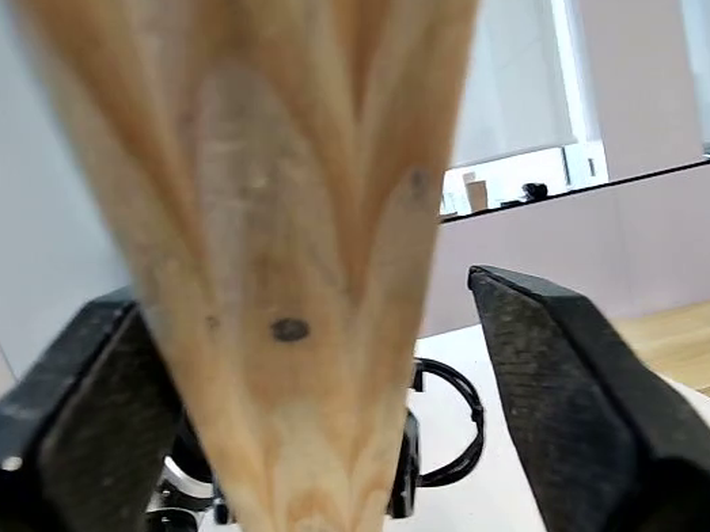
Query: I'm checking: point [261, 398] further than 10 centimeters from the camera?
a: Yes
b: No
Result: b
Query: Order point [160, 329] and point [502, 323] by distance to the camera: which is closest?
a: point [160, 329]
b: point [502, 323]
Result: a
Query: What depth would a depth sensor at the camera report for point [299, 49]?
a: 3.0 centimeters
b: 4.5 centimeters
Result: b
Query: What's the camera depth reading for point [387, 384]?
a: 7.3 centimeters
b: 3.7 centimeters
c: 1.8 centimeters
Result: a
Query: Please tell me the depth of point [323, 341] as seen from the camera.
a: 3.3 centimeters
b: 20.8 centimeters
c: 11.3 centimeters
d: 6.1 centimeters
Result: d
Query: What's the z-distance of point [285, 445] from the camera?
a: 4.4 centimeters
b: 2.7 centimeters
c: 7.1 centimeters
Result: c
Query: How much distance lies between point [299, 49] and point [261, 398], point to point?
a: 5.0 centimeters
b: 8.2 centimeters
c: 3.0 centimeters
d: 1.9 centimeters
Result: a
